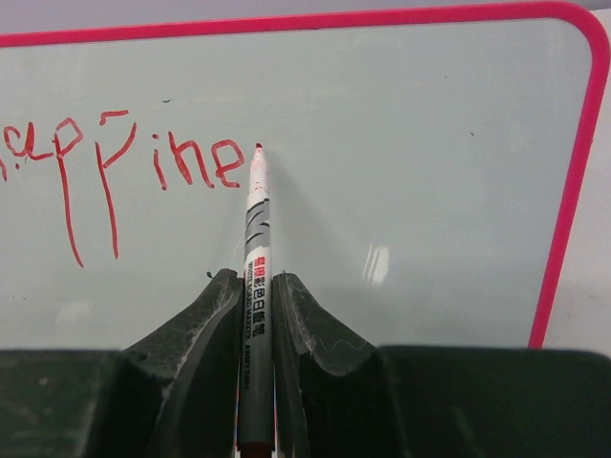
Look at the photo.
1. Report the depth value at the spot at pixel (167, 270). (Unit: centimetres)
22.7
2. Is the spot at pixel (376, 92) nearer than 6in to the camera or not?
no
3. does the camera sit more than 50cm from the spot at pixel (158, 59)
no
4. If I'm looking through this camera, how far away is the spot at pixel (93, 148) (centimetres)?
21.0
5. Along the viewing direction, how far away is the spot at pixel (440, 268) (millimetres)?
210
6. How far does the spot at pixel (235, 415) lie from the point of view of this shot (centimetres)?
10.0
